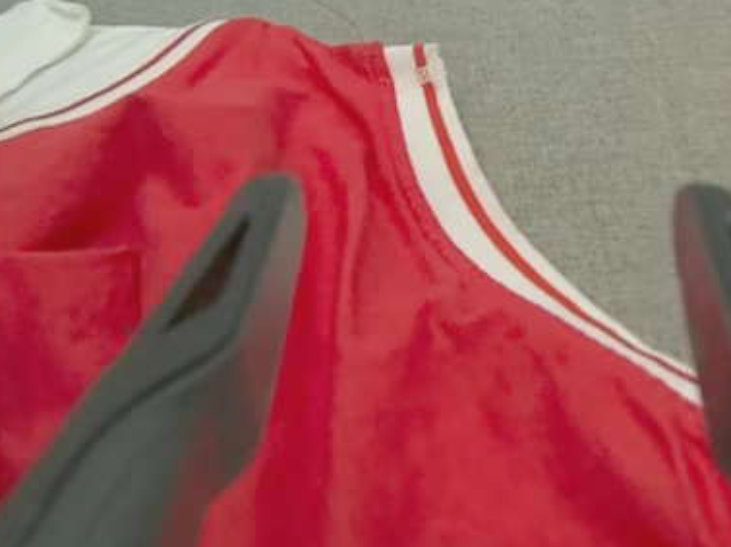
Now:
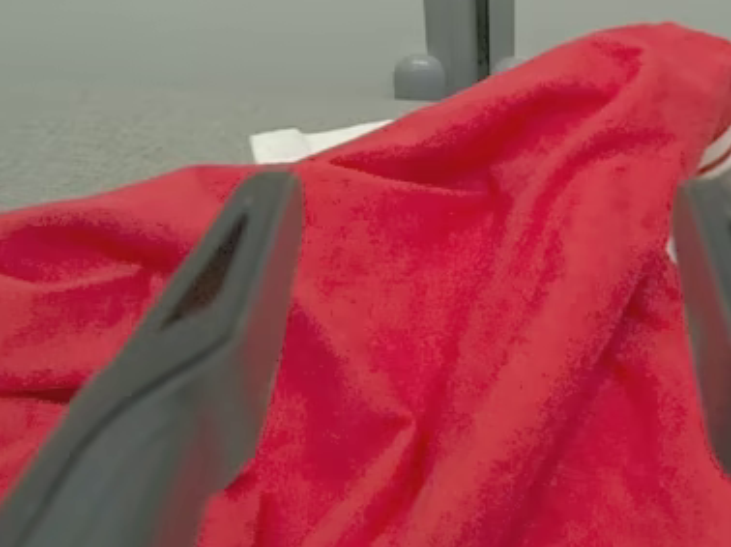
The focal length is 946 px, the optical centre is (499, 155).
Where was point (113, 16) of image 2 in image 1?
out of view
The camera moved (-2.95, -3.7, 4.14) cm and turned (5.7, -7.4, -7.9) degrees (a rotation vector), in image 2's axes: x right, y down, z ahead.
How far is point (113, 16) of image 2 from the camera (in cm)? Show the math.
Same point in image 1: out of view, so can't triangulate
Depth by eye ≈ 69.2 cm
